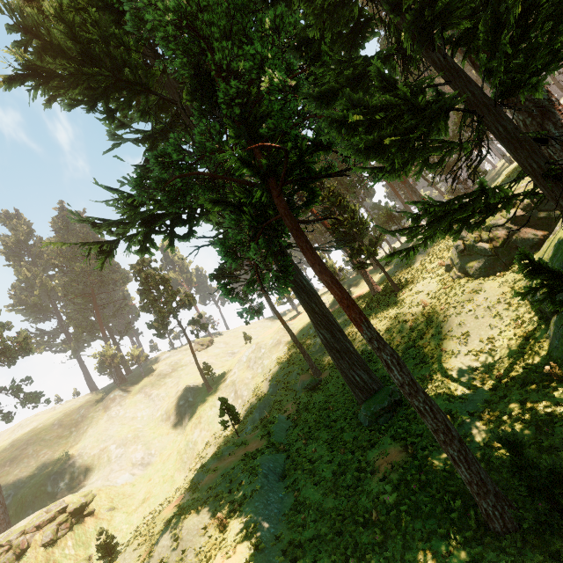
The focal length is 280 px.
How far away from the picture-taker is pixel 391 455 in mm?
13688

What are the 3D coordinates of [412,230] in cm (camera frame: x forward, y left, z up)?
(924, -429, 166)

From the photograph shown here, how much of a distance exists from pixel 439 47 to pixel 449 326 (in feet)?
53.4

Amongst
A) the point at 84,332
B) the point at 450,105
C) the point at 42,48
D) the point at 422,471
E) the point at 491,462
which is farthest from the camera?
the point at 84,332

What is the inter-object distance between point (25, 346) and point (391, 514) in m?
47.2

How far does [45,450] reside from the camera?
46719 mm

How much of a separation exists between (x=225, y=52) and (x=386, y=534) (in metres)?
19.4

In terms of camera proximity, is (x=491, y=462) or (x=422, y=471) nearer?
(x=491, y=462)

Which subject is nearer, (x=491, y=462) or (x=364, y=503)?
(x=491, y=462)

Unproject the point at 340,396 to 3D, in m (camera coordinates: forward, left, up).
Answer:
(21.80, -4.60, -8.89)

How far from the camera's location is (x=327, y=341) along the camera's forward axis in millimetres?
18500

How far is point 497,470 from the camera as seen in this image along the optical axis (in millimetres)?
10430

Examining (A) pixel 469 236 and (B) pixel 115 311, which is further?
(B) pixel 115 311

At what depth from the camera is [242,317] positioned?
3105 centimetres

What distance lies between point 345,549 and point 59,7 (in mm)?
31558

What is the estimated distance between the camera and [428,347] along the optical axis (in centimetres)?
1920

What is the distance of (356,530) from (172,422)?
39.4 m

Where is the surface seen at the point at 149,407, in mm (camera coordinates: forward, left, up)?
(49781, 23413, -22324)

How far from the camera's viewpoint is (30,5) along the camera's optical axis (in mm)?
19547

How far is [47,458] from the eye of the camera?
44344 mm

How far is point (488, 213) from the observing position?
8547 mm

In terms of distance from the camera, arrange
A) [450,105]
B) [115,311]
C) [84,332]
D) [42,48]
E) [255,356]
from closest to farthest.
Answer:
1. [450,105]
2. [42,48]
3. [255,356]
4. [84,332]
5. [115,311]

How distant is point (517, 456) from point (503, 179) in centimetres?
3143
